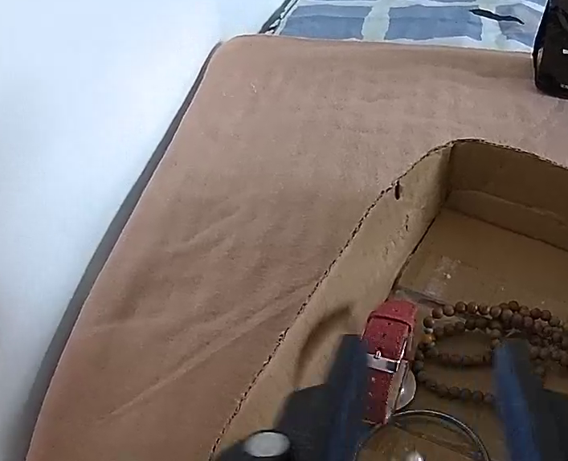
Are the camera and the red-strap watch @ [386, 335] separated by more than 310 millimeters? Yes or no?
no
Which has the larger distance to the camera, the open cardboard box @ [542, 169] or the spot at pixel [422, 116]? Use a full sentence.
Seen from the camera, of the open cardboard box @ [542, 169] and the spot at pixel [422, 116] the further one is the spot at pixel [422, 116].
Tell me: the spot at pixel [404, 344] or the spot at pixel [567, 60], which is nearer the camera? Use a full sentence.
Depth-wise, of the spot at pixel [404, 344] and the spot at pixel [567, 60], the nearer is the spot at pixel [404, 344].
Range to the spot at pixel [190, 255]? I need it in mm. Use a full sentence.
In camera coordinates, the spot at pixel [190, 255] has a depth of 343 millimeters.
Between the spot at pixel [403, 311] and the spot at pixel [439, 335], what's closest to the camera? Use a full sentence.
Of the spot at pixel [403, 311] and the spot at pixel [439, 335], the lower depth value goes to the spot at pixel [403, 311].
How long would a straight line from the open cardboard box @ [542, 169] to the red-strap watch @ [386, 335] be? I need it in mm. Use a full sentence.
The open cardboard box @ [542, 169] and the red-strap watch @ [386, 335] sit about 152 millimeters from each other.
